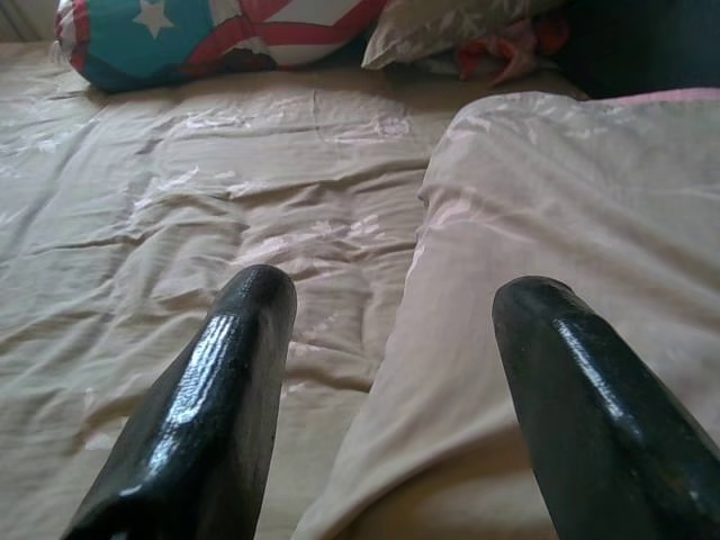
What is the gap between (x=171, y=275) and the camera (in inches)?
20.57

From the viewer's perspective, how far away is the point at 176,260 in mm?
542

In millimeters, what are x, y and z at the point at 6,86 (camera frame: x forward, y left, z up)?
(976, 775, 409)

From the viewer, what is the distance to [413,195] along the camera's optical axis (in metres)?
0.621

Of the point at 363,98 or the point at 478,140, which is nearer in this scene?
the point at 478,140

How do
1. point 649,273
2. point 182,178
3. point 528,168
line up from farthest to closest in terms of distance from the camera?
1. point 182,178
2. point 528,168
3. point 649,273

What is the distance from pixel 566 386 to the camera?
7.2cm

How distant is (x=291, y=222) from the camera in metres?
0.592

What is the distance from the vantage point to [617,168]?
43.4 cm

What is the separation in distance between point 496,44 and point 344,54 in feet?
1.024

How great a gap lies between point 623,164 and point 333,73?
647 mm

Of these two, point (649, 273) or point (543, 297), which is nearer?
point (543, 297)

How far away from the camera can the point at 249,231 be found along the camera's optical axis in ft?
1.910

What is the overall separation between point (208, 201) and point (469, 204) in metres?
0.379

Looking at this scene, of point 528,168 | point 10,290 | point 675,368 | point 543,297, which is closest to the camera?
point 543,297

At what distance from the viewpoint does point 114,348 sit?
17.56 inches

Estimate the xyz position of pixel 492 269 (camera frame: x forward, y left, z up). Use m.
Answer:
(0.353, -0.101, 0.003)

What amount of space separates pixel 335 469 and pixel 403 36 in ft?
2.381

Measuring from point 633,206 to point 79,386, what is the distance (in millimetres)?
520

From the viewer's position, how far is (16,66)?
1.055 m

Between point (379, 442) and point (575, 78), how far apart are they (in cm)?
86.7

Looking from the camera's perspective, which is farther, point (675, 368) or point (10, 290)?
point (10, 290)

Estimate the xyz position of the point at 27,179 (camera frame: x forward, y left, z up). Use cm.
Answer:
(69.8, 52.2, 14.7)
